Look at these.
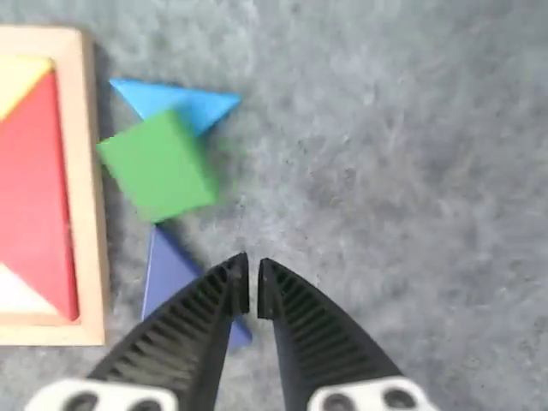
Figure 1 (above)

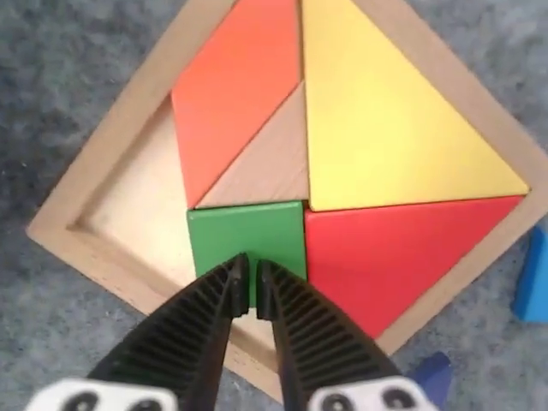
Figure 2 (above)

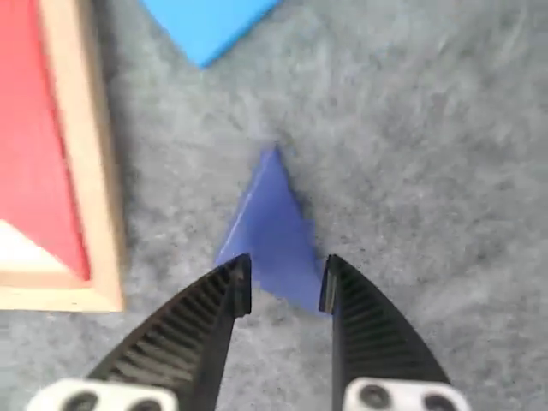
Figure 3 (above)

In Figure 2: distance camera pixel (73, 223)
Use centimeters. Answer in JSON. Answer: {"estimate_cm": 12}
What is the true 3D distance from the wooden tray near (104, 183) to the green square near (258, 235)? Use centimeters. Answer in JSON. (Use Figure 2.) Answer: {"estimate_cm": 5}
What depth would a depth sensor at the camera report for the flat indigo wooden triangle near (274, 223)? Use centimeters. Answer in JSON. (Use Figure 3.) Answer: {"estimate_cm": 13}
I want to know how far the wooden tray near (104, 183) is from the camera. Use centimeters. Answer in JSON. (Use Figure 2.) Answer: {"estimate_cm": 11}
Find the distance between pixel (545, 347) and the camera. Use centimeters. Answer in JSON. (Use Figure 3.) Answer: {"estimate_cm": 15}
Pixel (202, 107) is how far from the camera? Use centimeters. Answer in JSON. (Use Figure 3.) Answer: {"estimate_cm": 12}
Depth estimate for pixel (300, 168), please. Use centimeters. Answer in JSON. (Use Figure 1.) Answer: {"estimate_cm": 15}
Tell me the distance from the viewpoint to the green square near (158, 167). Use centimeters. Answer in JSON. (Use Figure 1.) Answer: {"estimate_cm": 13}
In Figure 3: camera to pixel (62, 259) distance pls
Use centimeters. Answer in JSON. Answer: {"estimate_cm": 12}
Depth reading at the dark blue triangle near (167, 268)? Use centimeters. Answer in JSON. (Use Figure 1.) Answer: {"estimate_cm": 15}
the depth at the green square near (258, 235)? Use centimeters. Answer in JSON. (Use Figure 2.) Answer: {"estimate_cm": 12}
